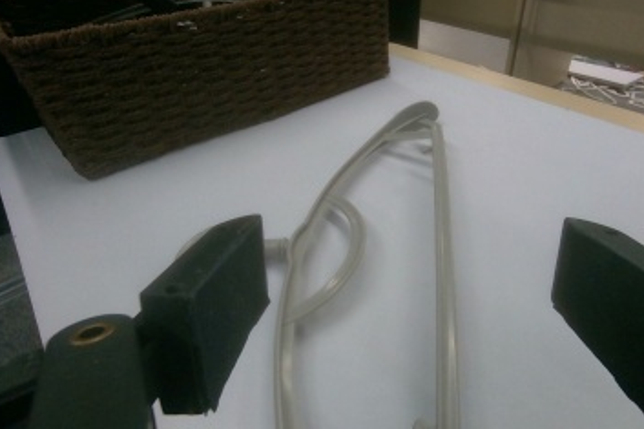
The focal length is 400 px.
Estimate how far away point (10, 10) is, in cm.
47.6
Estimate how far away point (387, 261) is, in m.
0.270
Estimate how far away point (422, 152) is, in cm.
37.8
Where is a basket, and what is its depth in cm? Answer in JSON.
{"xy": [150, 84], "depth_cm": 34.9}
